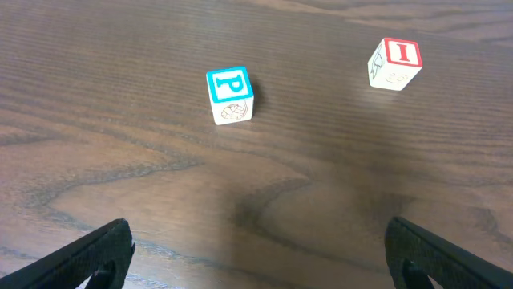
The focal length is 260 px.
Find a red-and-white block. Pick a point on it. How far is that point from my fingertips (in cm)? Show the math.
Where the fingertips would meet: pixel (253, 238), depth ~ 9.5 cm
Red-and-white block: pixel (394, 64), depth ~ 20.7 cm
Forward = object depth - fingertip depth = 20.7 - 9.5 = 11.2 cm
Right of the fingertips ~ 11.3 cm
Down from the fingertips ~ -9.8 cm
Straight-line distance = sqrt(forward**2 + right**2 + down**2) = sqrt(11.2**2 + 11.3**2 + (-9.8)**2) = 18.7 cm
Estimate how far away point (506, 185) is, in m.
0.200
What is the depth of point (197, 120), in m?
0.207
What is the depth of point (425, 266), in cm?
7.2
